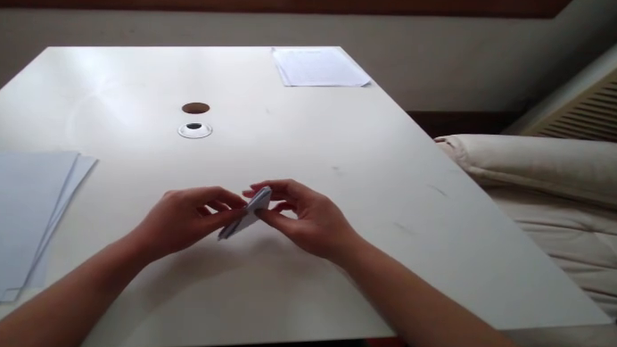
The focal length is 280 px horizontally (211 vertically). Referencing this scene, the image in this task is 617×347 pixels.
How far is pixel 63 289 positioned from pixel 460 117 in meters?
2.613

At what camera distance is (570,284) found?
41.8 cm

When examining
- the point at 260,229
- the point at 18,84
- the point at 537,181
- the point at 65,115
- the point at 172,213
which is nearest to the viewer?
the point at 172,213

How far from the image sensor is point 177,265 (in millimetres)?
283

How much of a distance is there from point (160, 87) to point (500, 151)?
3.457 feet

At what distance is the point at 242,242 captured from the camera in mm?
341

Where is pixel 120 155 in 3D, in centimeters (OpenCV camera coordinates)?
(-32.2, -4.4, 42.1)

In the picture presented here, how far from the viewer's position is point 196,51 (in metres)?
0.825

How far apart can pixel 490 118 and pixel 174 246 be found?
2692 mm

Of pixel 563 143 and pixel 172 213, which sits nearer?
pixel 172 213

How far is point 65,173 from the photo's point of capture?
14.16 inches

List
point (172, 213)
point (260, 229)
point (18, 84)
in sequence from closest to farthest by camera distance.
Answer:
point (172, 213) → point (260, 229) → point (18, 84)

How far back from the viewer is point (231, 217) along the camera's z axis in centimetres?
30.0

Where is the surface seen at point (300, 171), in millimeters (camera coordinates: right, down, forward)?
(-17, -4, 481)

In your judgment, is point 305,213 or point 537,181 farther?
point 537,181

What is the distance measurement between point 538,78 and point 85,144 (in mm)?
2450

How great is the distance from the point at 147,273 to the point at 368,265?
0.782 feet

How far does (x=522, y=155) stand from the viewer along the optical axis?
1.100 m

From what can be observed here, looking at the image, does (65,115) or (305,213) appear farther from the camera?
(65,115)

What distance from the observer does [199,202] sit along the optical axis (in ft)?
0.888

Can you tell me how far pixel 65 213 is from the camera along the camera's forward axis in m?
0.309

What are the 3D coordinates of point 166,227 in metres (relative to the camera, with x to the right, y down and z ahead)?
(-0.138, 0.071, 0.244)

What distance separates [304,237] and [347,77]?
0.660 m
